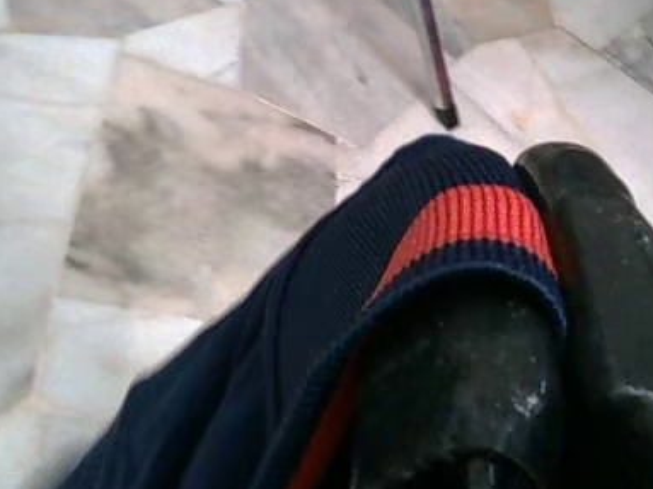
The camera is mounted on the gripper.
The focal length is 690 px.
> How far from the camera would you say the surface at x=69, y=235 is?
Its depth is about 84.2 cm.
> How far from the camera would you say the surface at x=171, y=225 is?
Its depth is about 85.1 cm.
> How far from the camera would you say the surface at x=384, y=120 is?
Its depth is about 93.8 cm.
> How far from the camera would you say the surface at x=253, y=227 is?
Its depth is about 85.3 cm.
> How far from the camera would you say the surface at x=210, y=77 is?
Its depth is about 96.5 cm.
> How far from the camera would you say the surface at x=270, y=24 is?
Its depth is about 101.8 cm.
